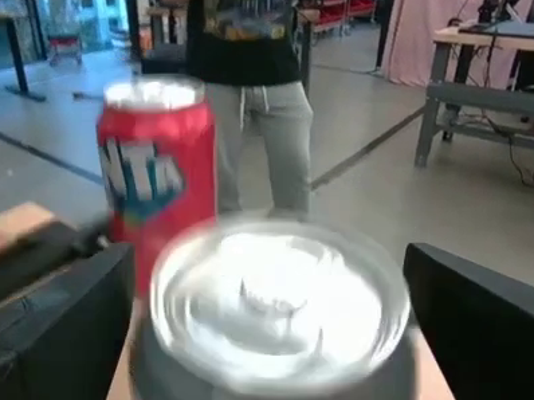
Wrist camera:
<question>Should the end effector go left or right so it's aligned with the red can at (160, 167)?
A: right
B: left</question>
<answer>B</answer>
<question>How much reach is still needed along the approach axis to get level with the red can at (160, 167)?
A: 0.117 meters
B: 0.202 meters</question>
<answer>A</answer>
